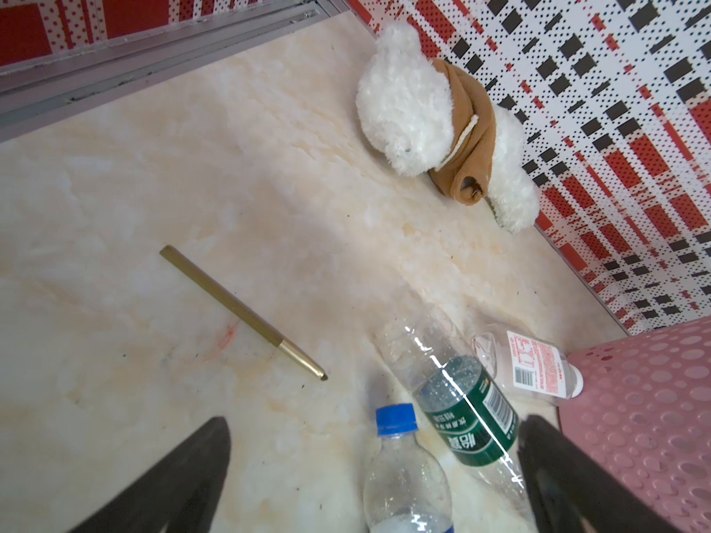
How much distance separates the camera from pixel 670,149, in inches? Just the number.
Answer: 15.7
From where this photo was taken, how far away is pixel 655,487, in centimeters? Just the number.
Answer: 27.4
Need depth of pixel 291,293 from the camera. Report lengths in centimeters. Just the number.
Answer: 24.8
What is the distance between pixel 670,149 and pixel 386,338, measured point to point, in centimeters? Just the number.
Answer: 49.4
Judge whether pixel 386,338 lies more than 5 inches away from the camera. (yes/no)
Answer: yes
